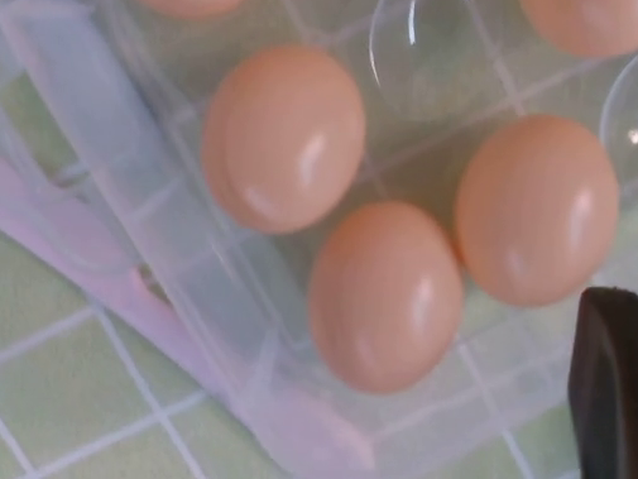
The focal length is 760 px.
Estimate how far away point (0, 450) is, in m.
0.232
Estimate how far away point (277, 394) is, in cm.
22.3
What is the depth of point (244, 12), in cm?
21.4
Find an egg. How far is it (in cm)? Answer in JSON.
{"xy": [537, 207], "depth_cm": 18.5}
